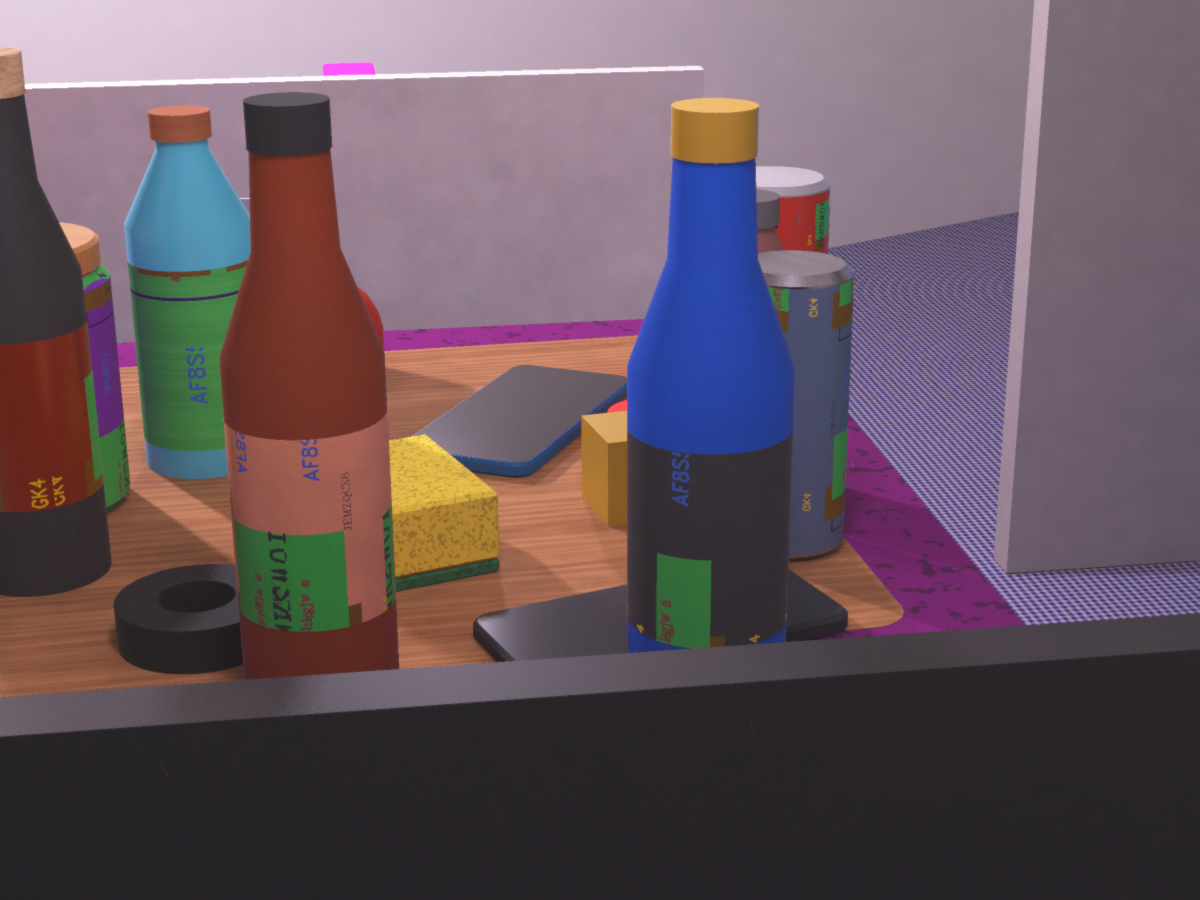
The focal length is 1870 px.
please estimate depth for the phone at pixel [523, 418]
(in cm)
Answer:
101.3
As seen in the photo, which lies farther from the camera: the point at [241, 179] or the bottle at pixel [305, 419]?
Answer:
point at [241, 179]
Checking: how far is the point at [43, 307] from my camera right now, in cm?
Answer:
78.0
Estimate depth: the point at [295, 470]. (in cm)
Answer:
66.8
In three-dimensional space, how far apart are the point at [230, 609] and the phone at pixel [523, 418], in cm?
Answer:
28.9
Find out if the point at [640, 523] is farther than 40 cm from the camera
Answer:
yes
